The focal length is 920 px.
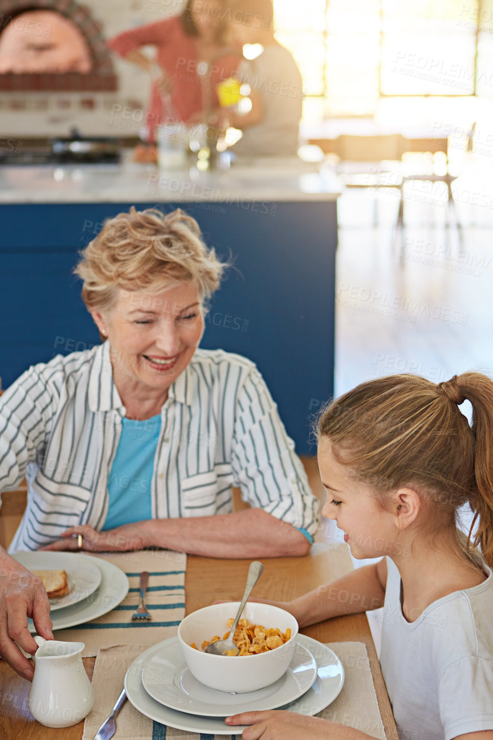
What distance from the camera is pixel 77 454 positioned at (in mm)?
1511

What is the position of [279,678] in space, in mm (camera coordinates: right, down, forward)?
(35, 323, 967)

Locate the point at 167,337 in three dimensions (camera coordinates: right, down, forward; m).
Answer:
(-0.12, -0.05, 1.46)

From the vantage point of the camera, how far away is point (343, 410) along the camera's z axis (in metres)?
1.07

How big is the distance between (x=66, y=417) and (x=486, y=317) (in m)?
4.10

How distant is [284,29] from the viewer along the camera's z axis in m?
8.57

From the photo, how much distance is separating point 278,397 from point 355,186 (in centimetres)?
404

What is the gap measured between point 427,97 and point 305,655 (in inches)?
332

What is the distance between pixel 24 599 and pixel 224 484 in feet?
1.93

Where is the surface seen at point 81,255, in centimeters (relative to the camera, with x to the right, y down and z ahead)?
(-55, -38, 309)

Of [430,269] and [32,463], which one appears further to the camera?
[430,269]

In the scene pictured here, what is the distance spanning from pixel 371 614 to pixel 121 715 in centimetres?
150

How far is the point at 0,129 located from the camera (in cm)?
640

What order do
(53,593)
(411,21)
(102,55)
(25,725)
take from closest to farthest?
(25,725) → (53,593) → (102,55) → (411,21)

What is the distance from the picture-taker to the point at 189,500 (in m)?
1.55

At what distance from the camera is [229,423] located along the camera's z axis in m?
1.58

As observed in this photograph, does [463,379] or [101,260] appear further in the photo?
[101,260]

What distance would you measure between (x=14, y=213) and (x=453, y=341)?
8.35 feet

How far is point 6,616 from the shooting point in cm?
105

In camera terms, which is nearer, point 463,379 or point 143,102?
point 463,379

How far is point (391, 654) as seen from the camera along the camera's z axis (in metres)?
1.13

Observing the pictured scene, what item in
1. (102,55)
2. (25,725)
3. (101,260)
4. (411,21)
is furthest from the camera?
(411,21)

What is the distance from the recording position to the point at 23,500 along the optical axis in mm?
1495
